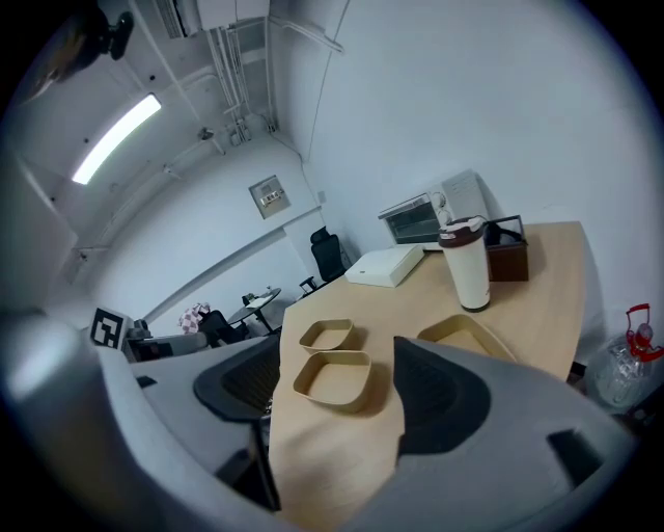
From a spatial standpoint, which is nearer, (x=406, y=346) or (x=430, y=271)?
(x=406, y=346)

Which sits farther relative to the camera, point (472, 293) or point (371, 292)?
point (371, 292)

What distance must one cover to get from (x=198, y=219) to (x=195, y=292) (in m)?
1.170

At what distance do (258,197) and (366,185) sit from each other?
5.751 ft

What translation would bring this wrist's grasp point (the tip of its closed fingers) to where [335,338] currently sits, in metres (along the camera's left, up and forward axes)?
(-0.014, -0.181, 0.342)

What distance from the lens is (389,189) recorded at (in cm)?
100.8

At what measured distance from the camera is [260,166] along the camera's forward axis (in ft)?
7.030

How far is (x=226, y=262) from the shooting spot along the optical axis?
7.093 feet

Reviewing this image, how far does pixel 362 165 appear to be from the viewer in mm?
1113

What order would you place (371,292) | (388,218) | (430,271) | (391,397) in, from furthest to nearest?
(388,218) > (371,292) > (430,271) > (391,397)

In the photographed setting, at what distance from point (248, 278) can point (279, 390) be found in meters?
2.264

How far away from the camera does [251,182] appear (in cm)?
213.1

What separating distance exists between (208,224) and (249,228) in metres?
0.686

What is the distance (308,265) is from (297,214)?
2.667 ft

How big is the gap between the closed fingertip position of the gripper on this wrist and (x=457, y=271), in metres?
0.302

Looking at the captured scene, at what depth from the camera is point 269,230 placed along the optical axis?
2249mm

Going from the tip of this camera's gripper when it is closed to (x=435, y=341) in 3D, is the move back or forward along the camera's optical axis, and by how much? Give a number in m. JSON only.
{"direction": "forward", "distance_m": 0.154}

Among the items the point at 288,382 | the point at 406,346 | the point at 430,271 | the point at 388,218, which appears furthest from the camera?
the point at 388,218

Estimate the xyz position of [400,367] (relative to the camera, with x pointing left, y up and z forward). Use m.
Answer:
(-0.038, -0.060, 0.075)

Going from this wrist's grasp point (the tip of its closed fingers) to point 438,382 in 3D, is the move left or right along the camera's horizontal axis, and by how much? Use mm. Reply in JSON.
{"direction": "right", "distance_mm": 50}

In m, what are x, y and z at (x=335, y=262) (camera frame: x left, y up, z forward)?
(-0.029, -0.013, 2.051)

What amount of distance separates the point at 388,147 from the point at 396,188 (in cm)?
27.0

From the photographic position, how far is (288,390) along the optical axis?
1.050 ft

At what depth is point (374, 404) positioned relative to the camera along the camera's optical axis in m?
0.209

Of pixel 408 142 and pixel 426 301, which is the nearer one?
pixel 426 301

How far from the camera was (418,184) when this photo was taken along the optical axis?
76.9 cm

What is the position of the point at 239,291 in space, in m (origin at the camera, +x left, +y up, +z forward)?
(1.485, -0.474, 2.231)
